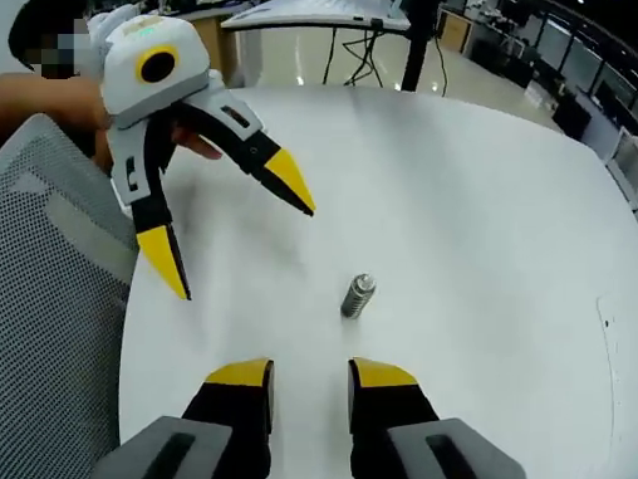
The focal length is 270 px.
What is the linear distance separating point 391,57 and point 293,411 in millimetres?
3113

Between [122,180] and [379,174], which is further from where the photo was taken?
[379,174]

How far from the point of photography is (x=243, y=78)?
72.57 inches

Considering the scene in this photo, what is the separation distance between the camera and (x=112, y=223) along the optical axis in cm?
21.0

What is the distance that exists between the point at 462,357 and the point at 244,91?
491mm

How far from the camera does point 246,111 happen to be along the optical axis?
175mm

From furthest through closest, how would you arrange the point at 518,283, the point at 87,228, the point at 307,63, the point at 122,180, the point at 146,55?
1. the point at 307,63
2. the point at 518,283
3. the point at 87,228
4. the point at 122,180
5. the point at 146,55

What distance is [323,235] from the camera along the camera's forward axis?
0.241 m

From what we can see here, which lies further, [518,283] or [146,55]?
[518,283]

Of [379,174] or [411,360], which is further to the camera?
[379,174]

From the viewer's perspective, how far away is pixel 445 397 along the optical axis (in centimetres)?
16.3

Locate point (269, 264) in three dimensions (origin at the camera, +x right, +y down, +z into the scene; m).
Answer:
(-0.042, 0.021, 0.222)

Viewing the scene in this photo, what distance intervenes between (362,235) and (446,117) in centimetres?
31.6

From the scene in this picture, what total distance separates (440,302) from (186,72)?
26.0 centimetres

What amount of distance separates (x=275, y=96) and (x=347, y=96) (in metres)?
0.119

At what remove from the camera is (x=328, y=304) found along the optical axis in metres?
0.205

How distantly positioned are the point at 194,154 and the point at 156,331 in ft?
0.741

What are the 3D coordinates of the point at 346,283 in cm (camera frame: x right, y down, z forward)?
(2.2, 3.6, 21.6)

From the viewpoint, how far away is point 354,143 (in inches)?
12.71

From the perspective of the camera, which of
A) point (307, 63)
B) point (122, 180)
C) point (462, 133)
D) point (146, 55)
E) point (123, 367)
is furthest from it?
point (307, 63)

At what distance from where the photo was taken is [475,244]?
246 mm

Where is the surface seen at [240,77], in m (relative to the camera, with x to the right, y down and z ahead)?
(-0.622, -1.345, 1.834)

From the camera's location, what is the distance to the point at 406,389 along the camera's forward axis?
75 mm
